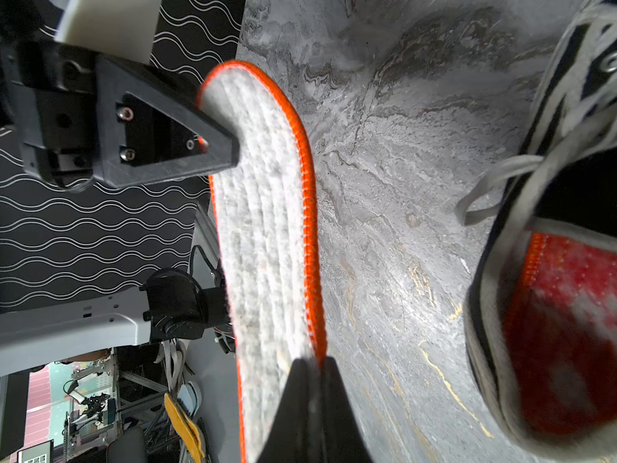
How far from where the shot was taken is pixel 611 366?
11.8 cm

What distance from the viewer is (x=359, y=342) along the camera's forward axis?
0.268 metres

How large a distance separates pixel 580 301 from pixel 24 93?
0.996 feet

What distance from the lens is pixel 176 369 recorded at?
70.6 cm

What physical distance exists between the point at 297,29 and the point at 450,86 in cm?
24.0

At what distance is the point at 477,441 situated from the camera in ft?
0.613

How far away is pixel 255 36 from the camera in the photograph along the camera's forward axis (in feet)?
1.399

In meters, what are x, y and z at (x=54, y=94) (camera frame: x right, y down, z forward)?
(-0.137, -0.069, 0.143)

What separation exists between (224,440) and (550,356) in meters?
0.607

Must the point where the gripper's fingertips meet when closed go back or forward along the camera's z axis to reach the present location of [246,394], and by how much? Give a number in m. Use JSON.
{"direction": "forward", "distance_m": 0.040}

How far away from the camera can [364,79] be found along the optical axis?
0.841 ft

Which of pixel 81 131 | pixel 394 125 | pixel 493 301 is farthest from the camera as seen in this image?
pixel 394 125

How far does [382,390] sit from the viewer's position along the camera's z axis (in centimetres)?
24.8

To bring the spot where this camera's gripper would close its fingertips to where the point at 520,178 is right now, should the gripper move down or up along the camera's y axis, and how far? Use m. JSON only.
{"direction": "up", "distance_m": 0.070}

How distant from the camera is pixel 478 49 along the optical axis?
18.0cm

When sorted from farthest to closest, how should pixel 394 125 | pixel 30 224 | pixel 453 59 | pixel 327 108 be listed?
pixel 30 224
pixel 327 108
pixel 394 125
pixel 453 59

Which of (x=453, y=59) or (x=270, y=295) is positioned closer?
(x=270, y=295)

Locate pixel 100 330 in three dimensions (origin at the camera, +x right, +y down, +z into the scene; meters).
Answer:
(-0.260, 0.115, 0.333)

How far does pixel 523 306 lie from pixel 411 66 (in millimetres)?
191

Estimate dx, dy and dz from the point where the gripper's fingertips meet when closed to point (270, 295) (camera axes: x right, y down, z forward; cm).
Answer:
(-2.2, -1.9, 3.4)

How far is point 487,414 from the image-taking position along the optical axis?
182 millimetres

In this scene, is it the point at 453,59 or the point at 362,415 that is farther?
the point at 362,415

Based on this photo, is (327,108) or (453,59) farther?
(327,108)

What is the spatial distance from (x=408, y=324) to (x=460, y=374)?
4.9 centimetres

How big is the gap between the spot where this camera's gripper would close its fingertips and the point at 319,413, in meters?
0.021

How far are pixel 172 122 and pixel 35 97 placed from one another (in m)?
0.063

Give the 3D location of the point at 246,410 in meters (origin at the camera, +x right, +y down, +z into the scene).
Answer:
(-0.032, 0.087, 0.138)
